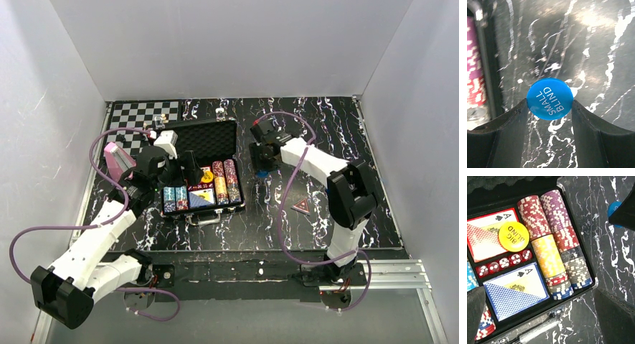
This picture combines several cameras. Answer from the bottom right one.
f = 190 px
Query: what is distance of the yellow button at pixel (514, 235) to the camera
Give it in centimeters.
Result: 30.4 cm
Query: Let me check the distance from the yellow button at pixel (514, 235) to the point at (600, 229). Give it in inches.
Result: 8.1 in
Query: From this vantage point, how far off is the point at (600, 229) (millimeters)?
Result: 421 mm
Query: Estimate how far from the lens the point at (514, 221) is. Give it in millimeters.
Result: 314 mm
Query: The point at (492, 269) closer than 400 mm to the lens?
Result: yes
